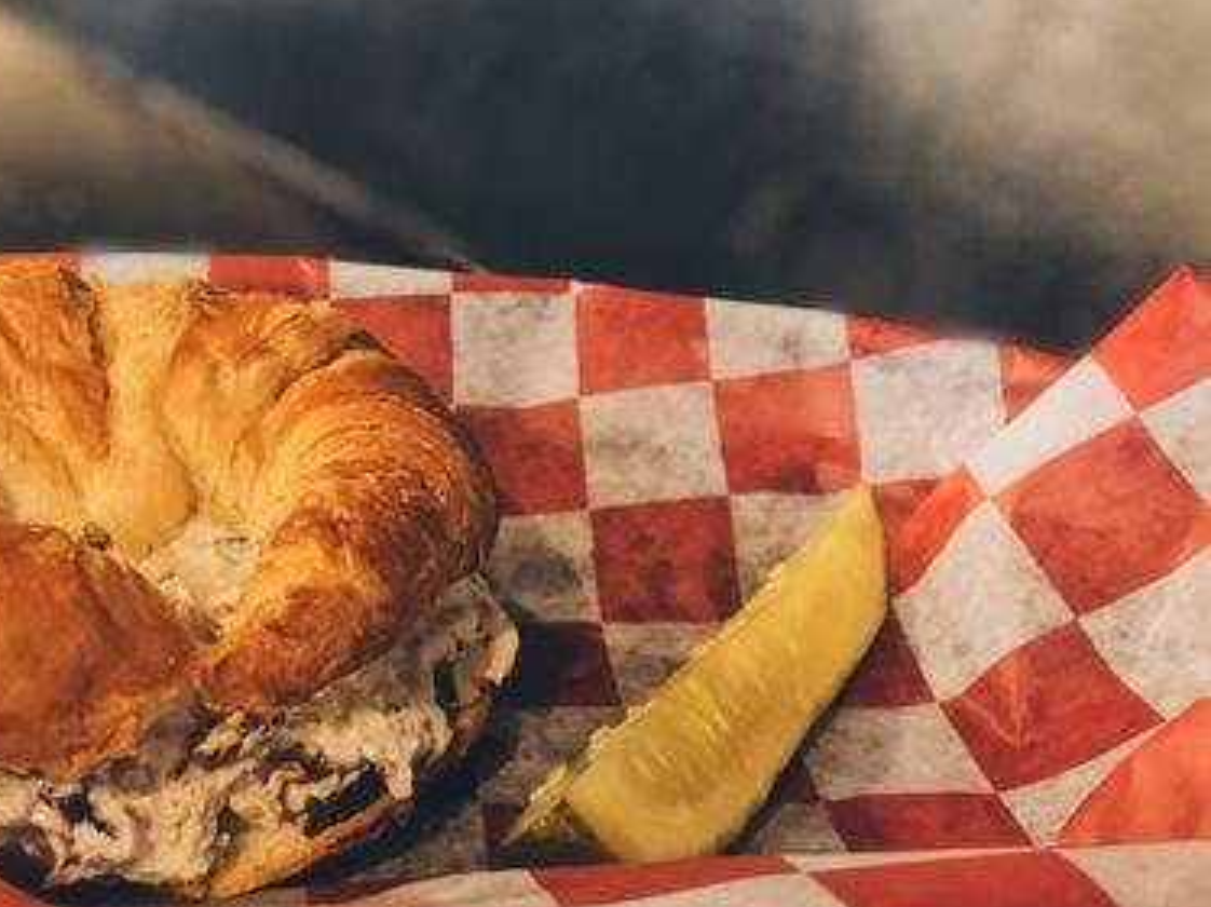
The picture puts pixel (157,779) at a depth of 342 millimeters.
The pickle spear seen at (720,714) lies at roughly 373 millimeters from the camera.
The distance from the camera to pixel (1196,506) comes out to 377 millimeters.
